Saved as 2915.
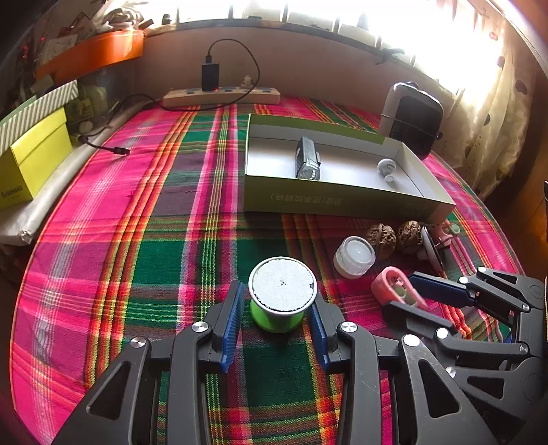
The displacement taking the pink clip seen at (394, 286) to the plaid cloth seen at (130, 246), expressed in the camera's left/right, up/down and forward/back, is 19.4 centimetres left, 2.7 centimetres up and 0.7 centimetres forward.
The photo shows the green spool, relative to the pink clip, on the left.
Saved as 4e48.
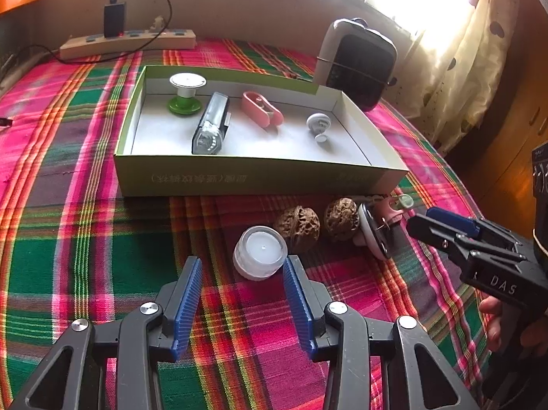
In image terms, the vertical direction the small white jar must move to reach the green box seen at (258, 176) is up.
